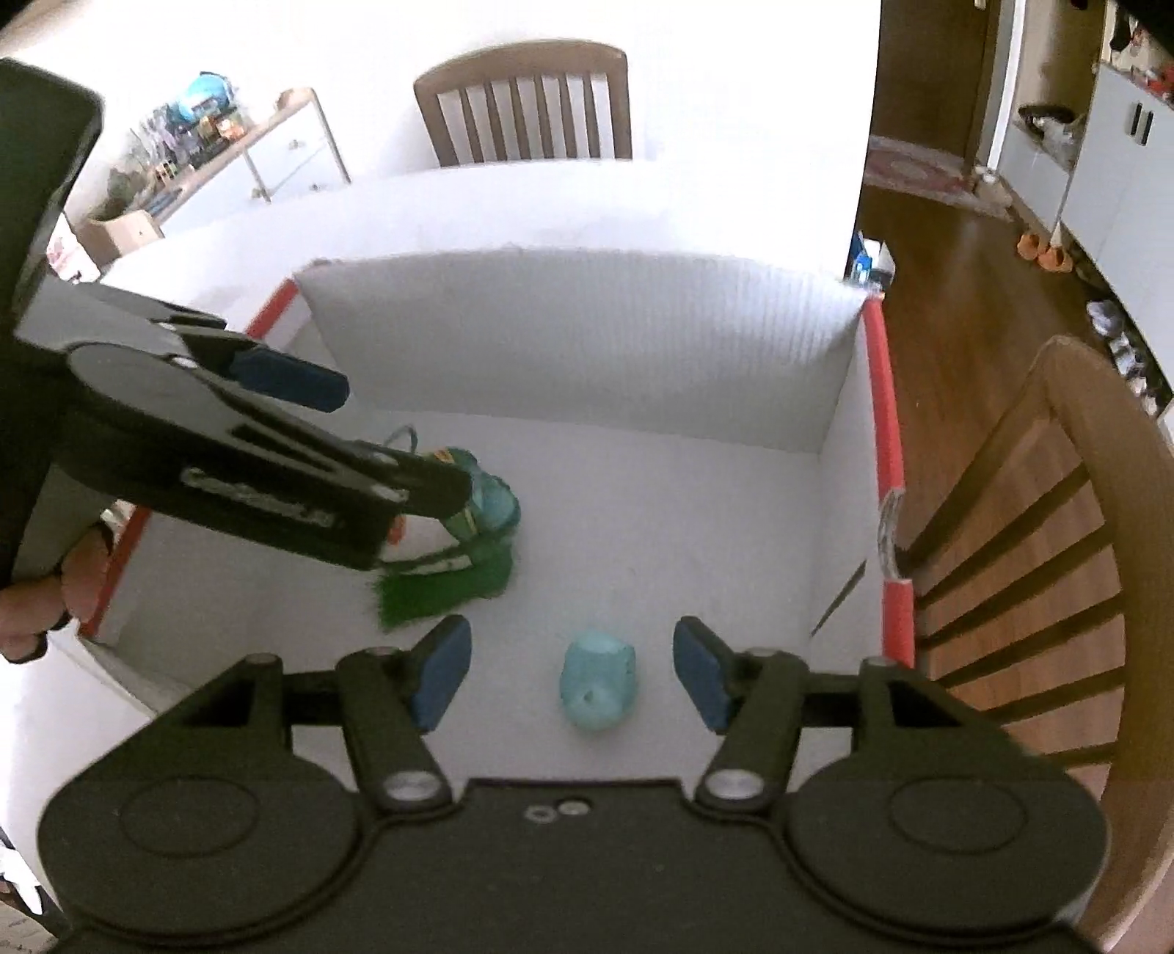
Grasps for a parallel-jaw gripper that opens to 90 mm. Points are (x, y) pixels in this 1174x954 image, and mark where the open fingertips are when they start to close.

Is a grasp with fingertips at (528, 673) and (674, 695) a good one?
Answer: Yes

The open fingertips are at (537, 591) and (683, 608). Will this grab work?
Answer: No

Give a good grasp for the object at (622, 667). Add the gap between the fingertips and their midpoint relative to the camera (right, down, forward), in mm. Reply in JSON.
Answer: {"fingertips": [[541, 674], [662, 695]], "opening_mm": 52, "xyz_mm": [10, 76, 218]}

